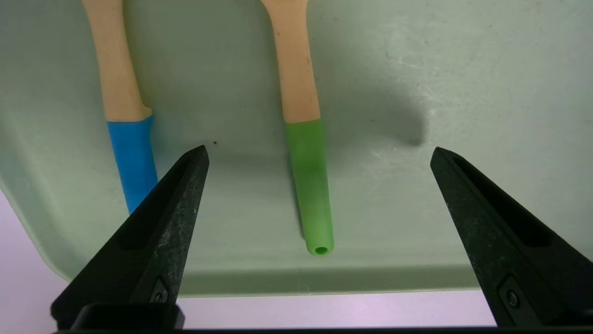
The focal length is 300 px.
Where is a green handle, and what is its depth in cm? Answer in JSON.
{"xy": [303, 132], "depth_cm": 11.7}
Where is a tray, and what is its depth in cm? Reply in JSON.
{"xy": [457, 74], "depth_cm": 12.0}
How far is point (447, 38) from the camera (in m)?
0.113
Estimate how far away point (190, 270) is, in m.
0.170
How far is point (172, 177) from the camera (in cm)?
9.8
